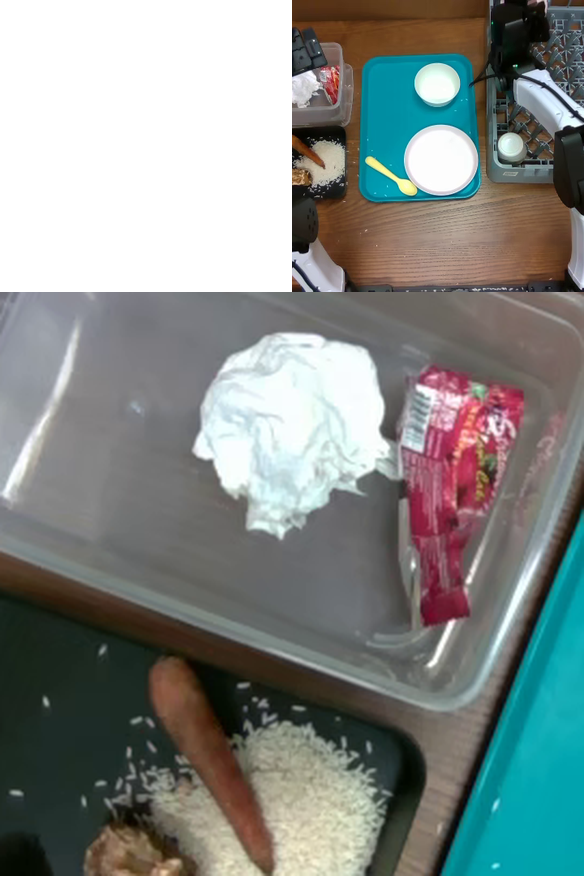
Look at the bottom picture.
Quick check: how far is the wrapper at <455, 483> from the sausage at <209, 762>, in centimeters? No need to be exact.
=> 20 centimeters
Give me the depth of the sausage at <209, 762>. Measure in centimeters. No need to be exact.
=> 37 centimeters
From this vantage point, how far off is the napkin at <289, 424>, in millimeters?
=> 340 millimeters
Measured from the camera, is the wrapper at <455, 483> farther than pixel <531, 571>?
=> yes
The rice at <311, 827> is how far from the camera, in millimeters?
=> 376 millimeters
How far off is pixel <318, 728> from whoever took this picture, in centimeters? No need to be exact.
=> 38 centimeters
